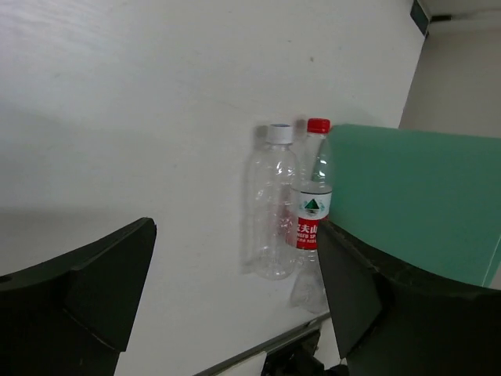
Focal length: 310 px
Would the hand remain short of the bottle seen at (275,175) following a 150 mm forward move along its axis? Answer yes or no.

yes

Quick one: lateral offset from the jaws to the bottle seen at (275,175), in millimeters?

right by 49 mm

